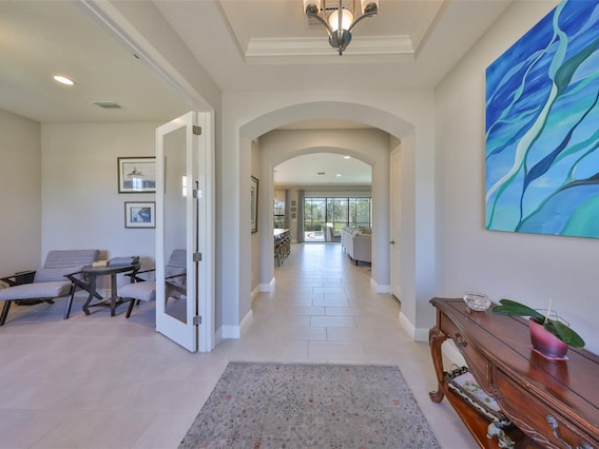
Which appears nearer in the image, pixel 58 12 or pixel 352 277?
pixel 58 12

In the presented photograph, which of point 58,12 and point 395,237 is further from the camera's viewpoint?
point 395,237

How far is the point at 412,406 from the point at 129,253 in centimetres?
438

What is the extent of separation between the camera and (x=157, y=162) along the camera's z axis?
2.72 m

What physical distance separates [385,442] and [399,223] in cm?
281

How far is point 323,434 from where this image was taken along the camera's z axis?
1486 mm

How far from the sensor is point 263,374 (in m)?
2.04

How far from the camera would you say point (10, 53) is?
7.48 feet

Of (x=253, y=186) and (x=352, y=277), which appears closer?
(x=253, y=186)

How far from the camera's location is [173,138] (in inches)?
103

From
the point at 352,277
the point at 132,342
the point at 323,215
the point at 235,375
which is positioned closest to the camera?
the point at 235,375

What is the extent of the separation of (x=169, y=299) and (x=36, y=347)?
127cm

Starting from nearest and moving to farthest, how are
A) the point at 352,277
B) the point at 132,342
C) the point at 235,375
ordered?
the point at 235,375, the point at 132,342, the point at 352,277

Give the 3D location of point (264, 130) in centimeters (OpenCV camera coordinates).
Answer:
(-42, -114, 293)

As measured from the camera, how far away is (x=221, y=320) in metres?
2.66

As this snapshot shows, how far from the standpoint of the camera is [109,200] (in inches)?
159

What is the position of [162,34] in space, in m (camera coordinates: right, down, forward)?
(-0.94, -1.31, 1.67)

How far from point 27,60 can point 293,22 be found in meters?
2.64

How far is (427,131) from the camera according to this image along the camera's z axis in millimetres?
2527

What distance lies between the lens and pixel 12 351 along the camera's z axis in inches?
93.9

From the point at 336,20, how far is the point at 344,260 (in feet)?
21.1

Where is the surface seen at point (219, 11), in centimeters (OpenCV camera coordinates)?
(-55, -147, 167)

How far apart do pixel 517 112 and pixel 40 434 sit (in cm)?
352
